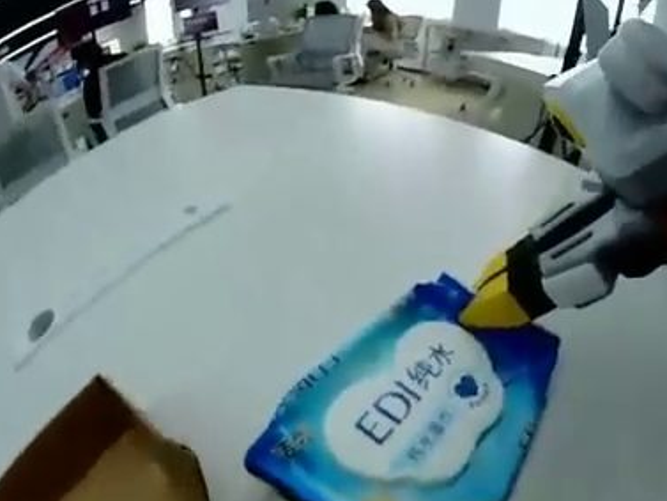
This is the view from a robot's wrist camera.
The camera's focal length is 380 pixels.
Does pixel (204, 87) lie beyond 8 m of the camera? no
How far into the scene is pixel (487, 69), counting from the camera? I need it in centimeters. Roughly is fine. 181 cm
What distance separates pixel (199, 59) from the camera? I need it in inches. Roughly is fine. 119 in
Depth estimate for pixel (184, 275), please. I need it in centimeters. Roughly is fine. 33 cm
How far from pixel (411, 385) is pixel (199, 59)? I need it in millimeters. 3663 mm
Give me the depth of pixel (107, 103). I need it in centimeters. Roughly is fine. 182 cm
